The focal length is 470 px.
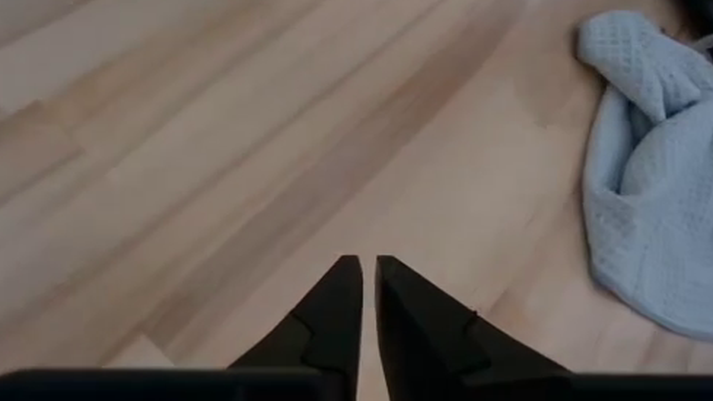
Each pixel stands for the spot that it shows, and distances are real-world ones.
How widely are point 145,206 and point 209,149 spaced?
38mm

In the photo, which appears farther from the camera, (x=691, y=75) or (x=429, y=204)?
(x=691, y=75)

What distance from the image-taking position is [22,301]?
0.165m

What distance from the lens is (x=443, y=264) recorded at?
0.893 feet

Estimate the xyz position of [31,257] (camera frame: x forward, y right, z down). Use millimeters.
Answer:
(169, -121, 21)

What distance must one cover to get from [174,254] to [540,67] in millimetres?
280

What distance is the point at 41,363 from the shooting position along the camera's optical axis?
16.6 cm

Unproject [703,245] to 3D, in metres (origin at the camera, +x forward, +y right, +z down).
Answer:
(0.412, 0.294, 0.038)

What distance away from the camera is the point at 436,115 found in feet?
0.932

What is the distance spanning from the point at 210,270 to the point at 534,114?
24.4 cm

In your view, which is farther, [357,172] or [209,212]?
[357,172]

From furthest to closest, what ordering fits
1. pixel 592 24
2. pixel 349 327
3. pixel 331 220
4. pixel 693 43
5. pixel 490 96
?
pixel 693 43 > pixel 592 24 > pixel 490 96 > pixel 331 220 > pixel 349 327

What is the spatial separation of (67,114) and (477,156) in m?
0.223

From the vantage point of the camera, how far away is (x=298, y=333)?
69mm

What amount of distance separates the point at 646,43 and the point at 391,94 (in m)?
0.228

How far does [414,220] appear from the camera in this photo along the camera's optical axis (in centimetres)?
26.5

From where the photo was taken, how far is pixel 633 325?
361 mm

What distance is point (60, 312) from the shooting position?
171mm

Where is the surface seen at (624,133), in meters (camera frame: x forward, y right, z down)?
(0.369, 0.204, -0.051)

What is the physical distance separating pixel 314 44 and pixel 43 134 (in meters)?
0.133

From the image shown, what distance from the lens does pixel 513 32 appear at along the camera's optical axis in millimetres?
332

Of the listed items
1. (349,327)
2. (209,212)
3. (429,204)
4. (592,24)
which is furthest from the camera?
(592,24)

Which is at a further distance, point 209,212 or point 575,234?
point 575,234
